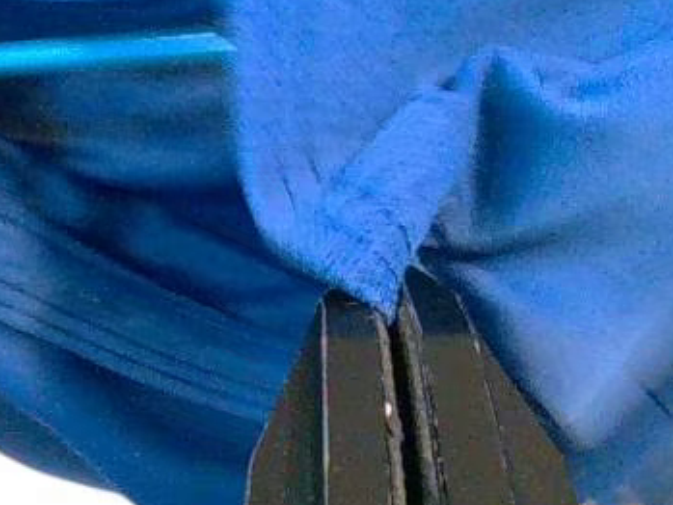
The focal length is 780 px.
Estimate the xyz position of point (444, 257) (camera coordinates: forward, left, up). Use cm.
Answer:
(12.0, -1.7, 0.0)

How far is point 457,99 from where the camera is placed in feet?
0.351

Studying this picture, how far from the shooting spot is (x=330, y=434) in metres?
0.074

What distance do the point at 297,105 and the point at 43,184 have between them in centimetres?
6.9

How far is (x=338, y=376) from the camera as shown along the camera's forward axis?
0.080 metres

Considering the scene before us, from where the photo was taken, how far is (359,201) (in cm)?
9.7

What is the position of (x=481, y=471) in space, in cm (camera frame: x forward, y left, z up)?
(7.3, -1.3, -2.0)

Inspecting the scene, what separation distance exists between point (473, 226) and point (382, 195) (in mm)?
25

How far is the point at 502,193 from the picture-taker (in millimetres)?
114

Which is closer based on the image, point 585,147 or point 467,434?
point 467,434

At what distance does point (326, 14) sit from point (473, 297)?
4.9 cm

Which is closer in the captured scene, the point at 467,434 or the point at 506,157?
the point at 467,434

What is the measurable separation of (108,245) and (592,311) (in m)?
0.089

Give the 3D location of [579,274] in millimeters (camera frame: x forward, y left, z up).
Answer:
(123, -38, -3)

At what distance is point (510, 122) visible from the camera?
0.109m

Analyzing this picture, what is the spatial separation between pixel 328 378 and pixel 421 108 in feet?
0.145

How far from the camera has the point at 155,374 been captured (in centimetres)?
15.9

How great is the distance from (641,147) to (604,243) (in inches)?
0.64

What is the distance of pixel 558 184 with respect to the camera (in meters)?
0.112

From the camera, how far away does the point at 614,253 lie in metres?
0.123
